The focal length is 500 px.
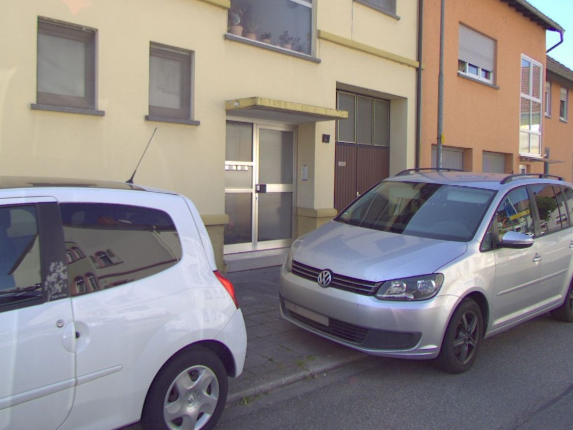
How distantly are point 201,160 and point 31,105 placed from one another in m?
2.54

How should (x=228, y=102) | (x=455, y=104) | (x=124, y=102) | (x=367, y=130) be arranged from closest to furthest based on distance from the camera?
(x=124, y=102) → (x=228, y=102) → (x=367, y=130) → (x=455, y=104)

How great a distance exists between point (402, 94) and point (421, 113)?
63 cm

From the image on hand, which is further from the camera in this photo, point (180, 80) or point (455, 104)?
point (455, 104)

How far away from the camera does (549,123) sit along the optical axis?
880 inches

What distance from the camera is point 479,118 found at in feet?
47.0

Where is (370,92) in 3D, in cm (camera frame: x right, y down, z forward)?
(180, -255, 1108)

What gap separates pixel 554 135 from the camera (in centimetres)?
2281

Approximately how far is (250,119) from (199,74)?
5.11 ft

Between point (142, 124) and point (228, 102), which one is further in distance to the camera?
point (228, 102)

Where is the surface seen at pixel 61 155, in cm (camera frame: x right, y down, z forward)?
(-263, -67, 558)

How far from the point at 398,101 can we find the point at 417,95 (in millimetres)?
444

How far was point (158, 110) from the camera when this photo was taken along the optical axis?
665 centimetres

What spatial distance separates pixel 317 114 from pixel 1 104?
495cm

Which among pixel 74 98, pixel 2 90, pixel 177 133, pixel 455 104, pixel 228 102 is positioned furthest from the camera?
pixel 455 104

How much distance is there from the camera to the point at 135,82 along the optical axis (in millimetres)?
6260

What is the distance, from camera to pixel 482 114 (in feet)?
47.5

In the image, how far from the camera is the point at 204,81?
7.14 m

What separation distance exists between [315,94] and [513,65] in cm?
972

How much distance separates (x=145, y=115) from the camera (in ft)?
21.0

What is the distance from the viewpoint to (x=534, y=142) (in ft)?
58.0

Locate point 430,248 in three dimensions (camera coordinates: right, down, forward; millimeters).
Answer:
(1175, 264, 4429)
